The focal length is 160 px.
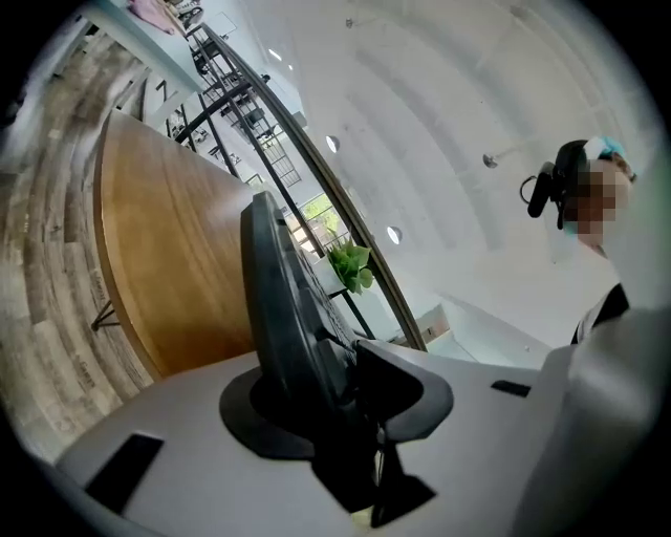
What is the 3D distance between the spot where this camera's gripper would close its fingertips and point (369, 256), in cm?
62.0

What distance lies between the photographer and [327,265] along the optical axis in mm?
395

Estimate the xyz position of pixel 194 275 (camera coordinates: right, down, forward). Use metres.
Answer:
(-0.148, 0.011, 0.135)

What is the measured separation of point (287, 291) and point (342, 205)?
0.67 meters

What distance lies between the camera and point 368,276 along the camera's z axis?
1.459 feet

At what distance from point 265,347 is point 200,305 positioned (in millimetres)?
126

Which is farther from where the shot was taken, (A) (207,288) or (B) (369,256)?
(B) (369,256)

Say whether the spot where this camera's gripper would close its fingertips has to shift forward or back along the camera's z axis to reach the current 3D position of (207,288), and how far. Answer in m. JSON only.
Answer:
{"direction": "forward", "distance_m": 0.034}

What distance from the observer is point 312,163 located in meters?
0.66

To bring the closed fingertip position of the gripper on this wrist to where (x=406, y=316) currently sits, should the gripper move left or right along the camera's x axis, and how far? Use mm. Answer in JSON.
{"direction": "right", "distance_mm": 348}

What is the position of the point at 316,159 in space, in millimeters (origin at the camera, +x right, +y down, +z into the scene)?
(-87, -490, 654)

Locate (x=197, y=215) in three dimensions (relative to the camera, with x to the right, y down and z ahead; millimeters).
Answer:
(-191, -69, 175)

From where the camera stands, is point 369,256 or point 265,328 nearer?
point 265,328

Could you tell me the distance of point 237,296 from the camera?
18.5 centimetres

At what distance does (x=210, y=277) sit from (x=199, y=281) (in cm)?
1.7

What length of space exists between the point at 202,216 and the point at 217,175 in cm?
16.7

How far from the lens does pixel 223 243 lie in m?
0.21

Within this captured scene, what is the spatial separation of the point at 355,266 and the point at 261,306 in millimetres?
360

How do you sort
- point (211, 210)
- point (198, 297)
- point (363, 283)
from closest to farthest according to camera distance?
point (198, 297)
point (211, 210)
point (363, 283)

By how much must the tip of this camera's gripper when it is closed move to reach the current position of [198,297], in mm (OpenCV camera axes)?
(-144, -21, 18)

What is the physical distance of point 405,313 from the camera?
729 mm

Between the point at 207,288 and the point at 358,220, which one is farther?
the point at 358,220

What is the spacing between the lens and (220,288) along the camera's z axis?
6.44 inches

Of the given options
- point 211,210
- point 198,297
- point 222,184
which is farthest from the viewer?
point 222,184

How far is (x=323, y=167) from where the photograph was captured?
2.156 ft

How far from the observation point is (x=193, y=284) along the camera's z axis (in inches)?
5.06
